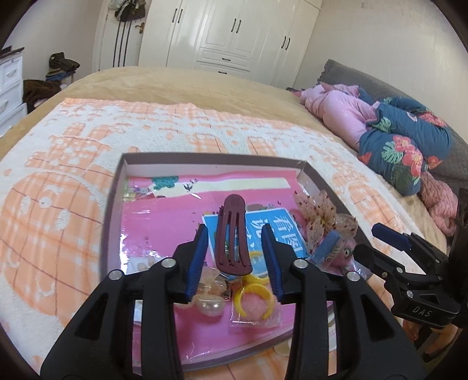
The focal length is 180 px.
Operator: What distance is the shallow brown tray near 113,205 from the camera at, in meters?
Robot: 0.15 meters.
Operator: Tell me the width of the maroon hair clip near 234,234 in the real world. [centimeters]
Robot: 3 centimeters, roughly.
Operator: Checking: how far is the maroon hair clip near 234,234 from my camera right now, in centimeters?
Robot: The camera is 18 centimeters from the maroon hair clip near 234,234.
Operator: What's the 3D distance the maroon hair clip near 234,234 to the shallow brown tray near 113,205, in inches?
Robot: About 5 inches, straight-line.
